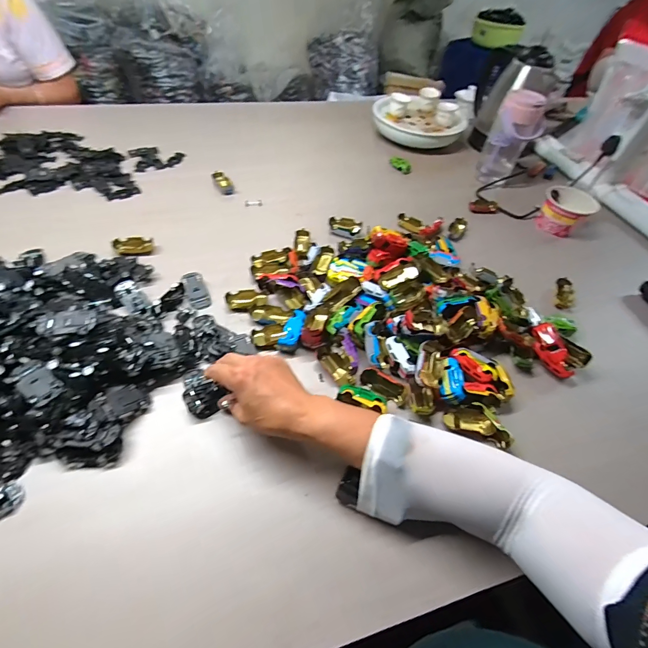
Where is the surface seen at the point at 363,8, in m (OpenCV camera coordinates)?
(0.219, -1.767, 1.947)

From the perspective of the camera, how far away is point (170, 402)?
1.440 feet

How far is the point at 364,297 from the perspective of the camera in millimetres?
545

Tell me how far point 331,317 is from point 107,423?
30.8 centimetres

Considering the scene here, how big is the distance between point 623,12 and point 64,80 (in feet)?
6.240

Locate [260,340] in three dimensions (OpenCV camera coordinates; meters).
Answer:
(-0.092, 0.024, 0.499)

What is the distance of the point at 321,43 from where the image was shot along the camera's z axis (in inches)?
80.59

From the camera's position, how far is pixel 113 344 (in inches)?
16.47

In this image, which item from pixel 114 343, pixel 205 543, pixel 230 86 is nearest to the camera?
pixel 205 543

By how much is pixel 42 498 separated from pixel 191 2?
7.562 feet

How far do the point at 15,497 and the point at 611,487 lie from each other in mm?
1074

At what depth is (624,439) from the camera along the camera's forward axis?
741 mm

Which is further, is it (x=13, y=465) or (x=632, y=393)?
(x=632, y=393)

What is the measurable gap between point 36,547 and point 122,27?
234.1 cm

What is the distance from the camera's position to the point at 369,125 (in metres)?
0.937

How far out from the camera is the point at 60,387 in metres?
0.380

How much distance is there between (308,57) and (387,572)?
2.549m

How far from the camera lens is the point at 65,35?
1735mm

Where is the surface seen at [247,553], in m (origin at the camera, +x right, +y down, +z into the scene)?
(-0.079, 0.234, 0.356)

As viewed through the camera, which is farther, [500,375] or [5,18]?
[5,18]

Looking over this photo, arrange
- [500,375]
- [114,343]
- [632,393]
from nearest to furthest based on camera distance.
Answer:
1. [114,343]
2. [500,375]
3. [632,393]

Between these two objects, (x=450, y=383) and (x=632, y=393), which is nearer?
(x=450, y=383)

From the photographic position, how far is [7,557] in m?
0.332
